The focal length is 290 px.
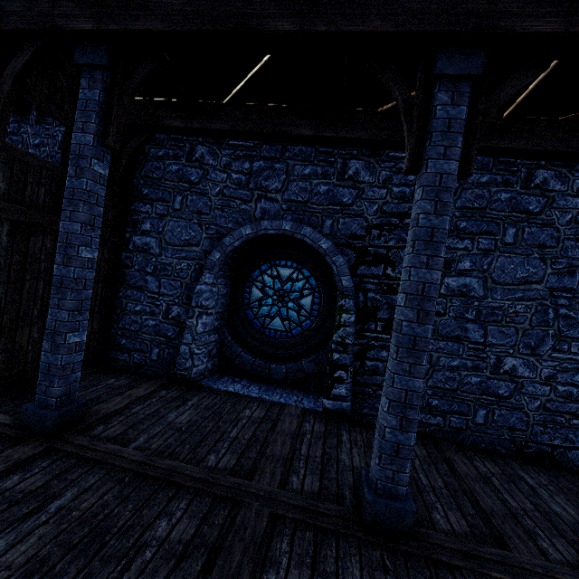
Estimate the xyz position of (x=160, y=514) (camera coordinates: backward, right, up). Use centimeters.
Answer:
(-304, -135, -236)

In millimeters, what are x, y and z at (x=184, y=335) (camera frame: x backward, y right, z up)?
(-6445, -2346, -1017)

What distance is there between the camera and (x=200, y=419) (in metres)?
5.09

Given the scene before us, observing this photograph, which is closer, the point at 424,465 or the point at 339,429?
the point at 424,465

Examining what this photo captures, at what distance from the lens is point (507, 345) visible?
5.59 m

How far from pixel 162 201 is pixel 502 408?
843 cm

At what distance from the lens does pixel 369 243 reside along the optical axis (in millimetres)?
6035

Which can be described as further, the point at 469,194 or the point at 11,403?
the point at 469,194

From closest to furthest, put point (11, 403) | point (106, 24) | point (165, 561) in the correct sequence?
point (165, 561) < point (106, 24) < point (11, 403)

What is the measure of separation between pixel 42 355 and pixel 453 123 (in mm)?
5992

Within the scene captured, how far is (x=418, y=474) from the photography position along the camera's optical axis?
4434mm

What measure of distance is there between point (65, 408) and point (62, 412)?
2.7 inches

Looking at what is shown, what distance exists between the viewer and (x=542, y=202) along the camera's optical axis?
553cm

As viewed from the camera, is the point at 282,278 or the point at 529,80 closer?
the point at 529,80

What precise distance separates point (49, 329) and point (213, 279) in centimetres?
310

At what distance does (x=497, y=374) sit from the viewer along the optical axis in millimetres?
5613

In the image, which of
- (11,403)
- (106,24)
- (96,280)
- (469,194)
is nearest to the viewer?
(106,24)

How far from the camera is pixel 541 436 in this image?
18.0 ft

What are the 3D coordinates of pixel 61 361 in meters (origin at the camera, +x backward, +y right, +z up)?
(-4.01, -3.16, -1.00)

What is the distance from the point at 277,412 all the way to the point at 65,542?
3710 mm

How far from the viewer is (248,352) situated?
7512 millimetres

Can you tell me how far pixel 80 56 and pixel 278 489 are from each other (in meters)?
6.28

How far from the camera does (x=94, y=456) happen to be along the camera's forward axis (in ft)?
12.2
